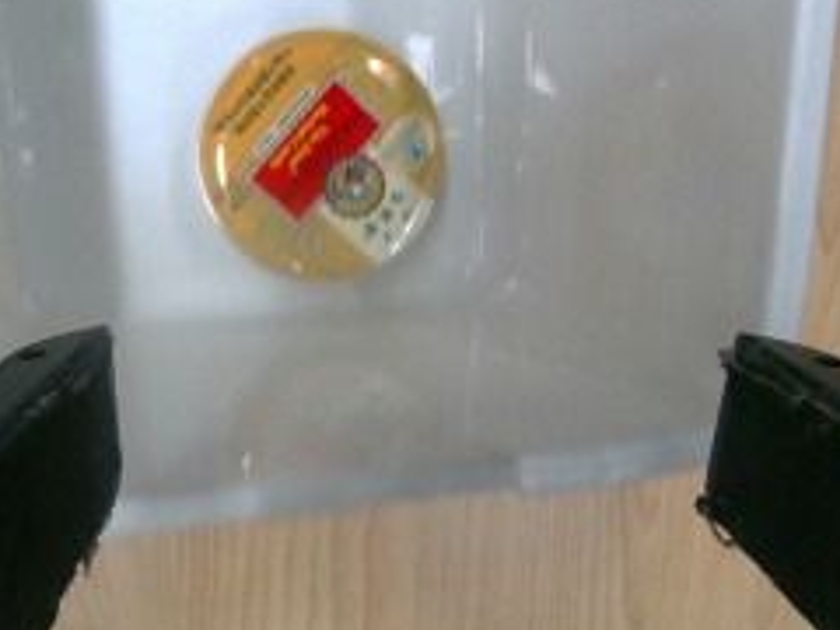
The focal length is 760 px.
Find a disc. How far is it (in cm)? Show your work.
Location: (323, 152)
Opposite edges: (322, 33), (322, 278)
Size in the image = 278 − 33 = 245 px
True size ≈ 6.9 cm
Depth = focal length × true size / size in the image = 760 × 6.9 / 245 = 21.4 cm
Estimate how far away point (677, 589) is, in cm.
30.5
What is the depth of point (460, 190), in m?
0.249
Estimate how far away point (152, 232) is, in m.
0.237
